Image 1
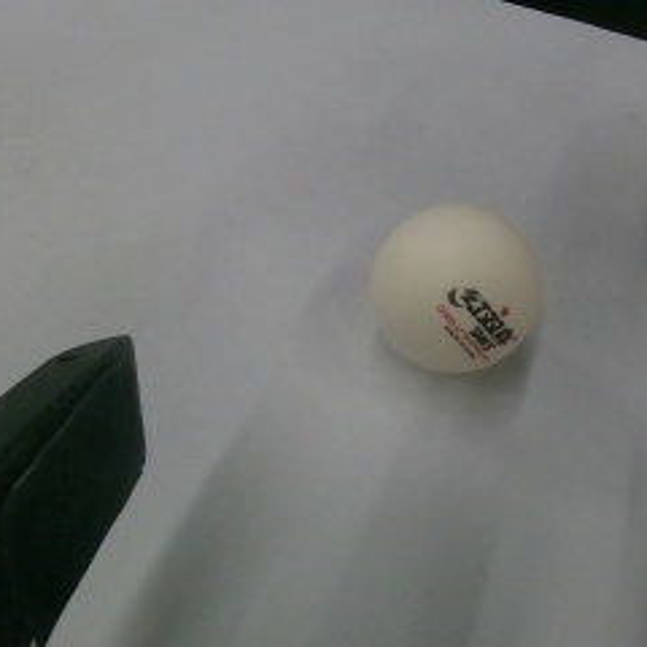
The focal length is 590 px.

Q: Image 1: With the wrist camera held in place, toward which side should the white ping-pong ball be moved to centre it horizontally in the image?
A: Left
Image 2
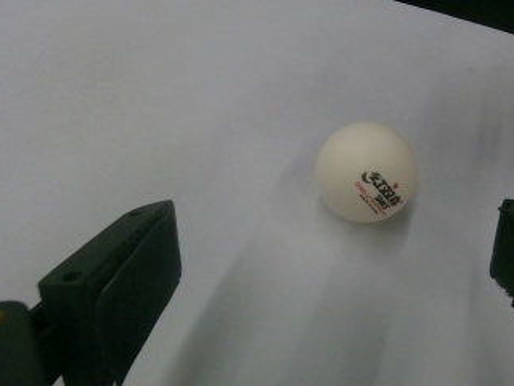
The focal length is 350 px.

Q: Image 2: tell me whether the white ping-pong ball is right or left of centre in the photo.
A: Right
